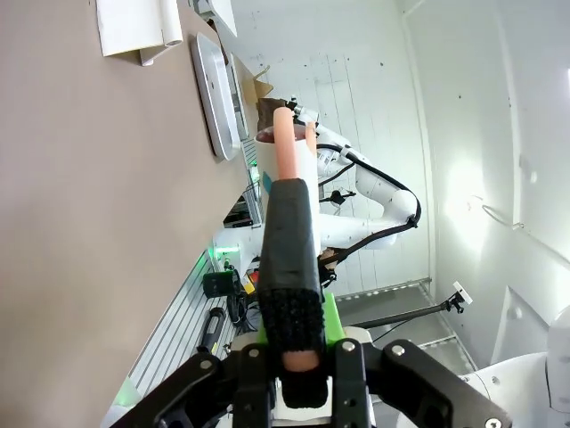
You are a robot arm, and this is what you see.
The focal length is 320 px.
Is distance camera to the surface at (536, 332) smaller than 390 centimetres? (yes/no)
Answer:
yes
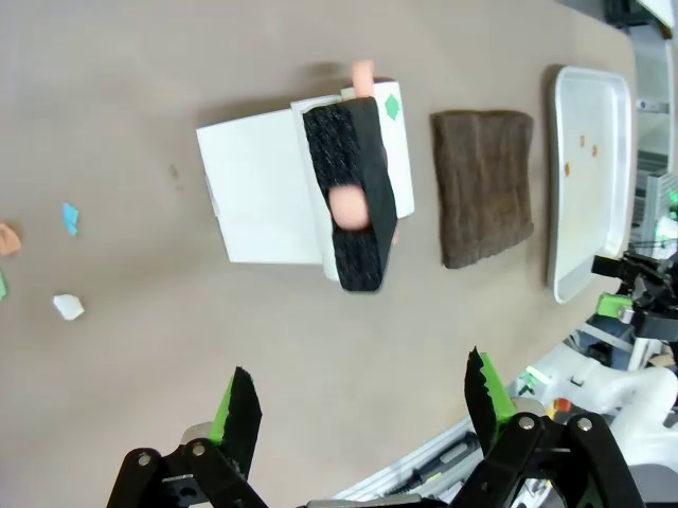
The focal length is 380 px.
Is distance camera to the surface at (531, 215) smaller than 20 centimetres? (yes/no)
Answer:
no
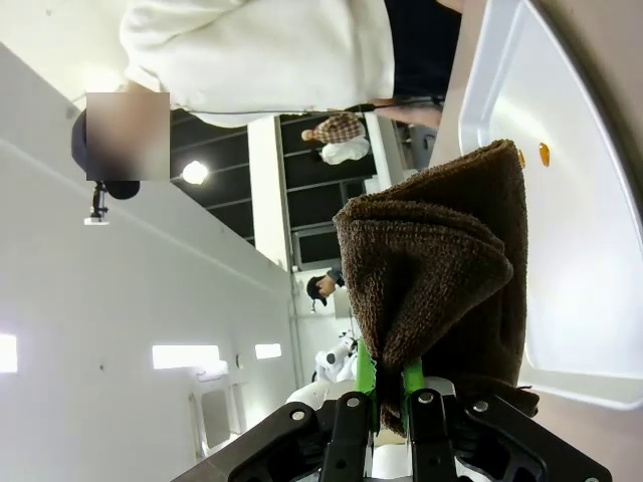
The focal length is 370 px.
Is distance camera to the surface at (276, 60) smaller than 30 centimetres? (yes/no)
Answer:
no
